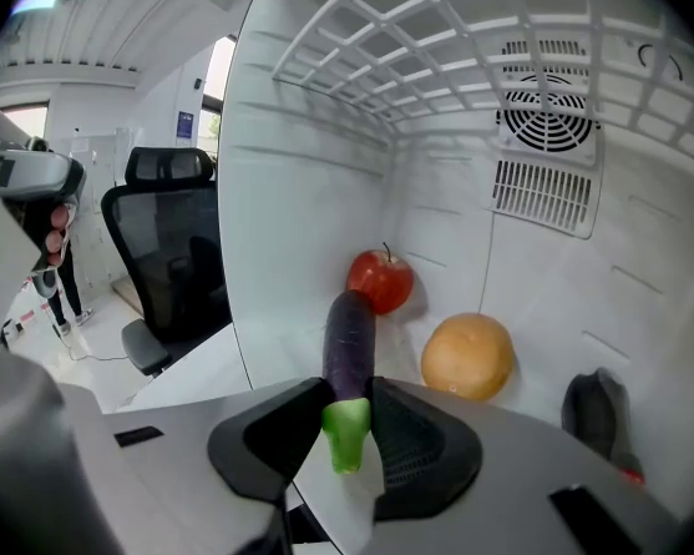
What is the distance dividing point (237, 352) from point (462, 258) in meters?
0.287

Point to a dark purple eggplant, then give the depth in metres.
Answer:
[350, 334], 0.111 metres

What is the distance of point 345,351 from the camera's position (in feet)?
0.346

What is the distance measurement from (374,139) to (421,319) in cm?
22.9

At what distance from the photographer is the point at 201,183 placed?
2.085 ft

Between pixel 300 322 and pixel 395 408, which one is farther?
pixel 300 322

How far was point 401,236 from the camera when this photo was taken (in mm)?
239

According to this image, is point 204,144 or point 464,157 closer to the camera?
point 464,157

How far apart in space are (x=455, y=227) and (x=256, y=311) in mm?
237

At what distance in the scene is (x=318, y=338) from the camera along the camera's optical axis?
0.653ft

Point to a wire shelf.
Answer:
(446, 54)

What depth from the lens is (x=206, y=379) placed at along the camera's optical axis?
6.78 inches

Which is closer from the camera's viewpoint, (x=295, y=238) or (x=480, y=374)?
(x=480, y=374)

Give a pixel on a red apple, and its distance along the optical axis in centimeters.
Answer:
(380,278), 20.4 centimeters

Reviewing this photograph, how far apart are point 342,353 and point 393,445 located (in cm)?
5.7

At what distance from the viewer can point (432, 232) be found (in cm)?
20.5

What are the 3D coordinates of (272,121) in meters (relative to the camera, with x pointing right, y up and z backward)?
(-0.067, 0.141, -0.137)

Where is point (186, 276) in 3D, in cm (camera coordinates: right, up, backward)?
(-64.5, 1.1, -62.2)

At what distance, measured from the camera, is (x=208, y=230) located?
0.692 metres

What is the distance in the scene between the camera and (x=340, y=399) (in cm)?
9.3
